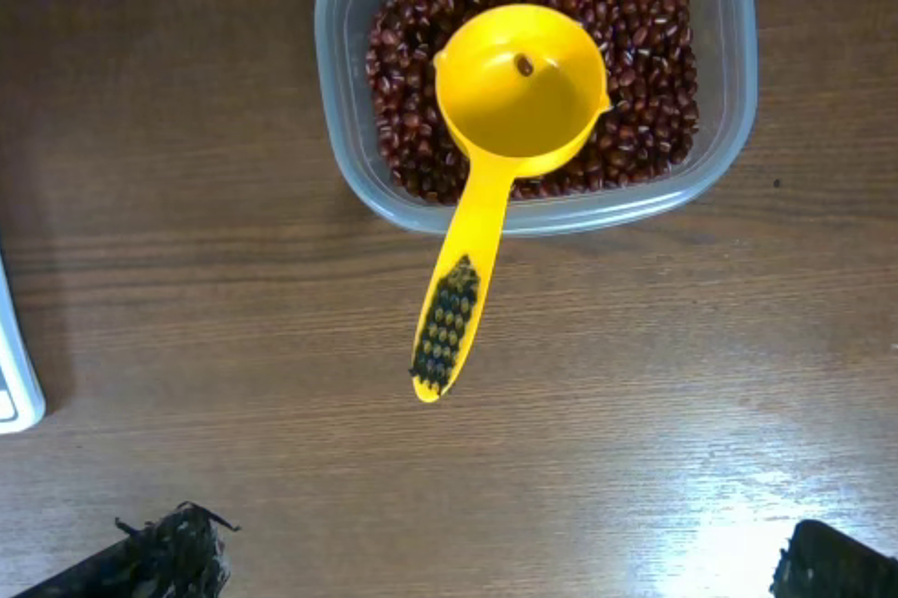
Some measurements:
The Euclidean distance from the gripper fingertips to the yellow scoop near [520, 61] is 21.0 centimeters.
